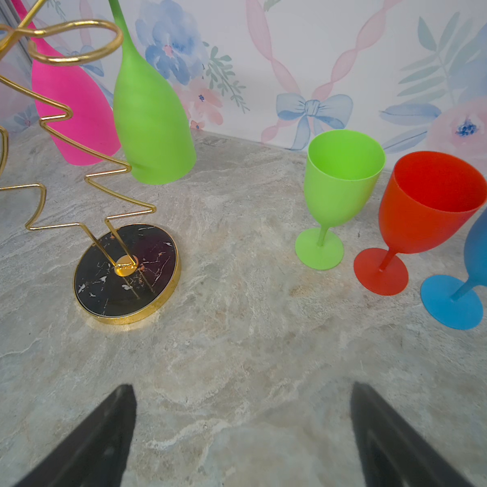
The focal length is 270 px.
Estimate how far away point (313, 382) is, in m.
0.33
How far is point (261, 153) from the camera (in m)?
0.57
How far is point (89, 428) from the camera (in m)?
0.07
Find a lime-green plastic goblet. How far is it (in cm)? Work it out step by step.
Pixel: (345, 156)
Endpoints: (300, 259), (357, 132)
Size in pixels = √((357 − 300)² + (259 − 132)²) = 139 px
Actual size ≈ 18.4 cm
Distance from the camera = focal length × actual size ÷ size in pixels = 270 × 18.4 ÷ 139 = 35.7 cm
